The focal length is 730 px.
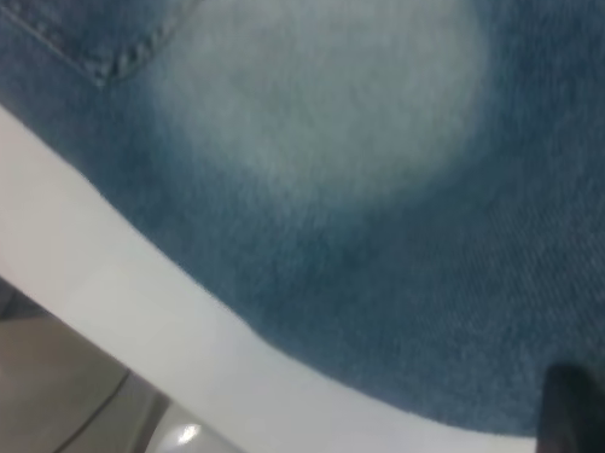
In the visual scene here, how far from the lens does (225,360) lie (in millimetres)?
274

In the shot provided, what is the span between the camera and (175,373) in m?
0.284

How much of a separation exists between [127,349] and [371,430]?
0.344 ft

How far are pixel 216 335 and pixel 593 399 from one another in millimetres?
183

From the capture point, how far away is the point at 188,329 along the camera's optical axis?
0.922 feet

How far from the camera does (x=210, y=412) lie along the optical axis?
277 mm

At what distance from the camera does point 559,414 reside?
107 millimetres

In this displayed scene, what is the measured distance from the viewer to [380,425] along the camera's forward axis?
0.819ft

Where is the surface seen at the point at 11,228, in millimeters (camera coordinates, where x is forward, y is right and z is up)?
(327, -127, -1)

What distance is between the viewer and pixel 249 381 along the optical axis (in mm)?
270

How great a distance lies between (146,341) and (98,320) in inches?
1.02

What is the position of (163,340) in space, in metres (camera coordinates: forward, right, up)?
(0.287, -0.054, -0.044)

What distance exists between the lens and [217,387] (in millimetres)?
276

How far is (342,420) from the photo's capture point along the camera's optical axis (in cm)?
25.5

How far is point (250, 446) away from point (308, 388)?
0.108ft

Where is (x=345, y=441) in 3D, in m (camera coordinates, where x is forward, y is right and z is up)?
(0.256, 0.015, -0.075)
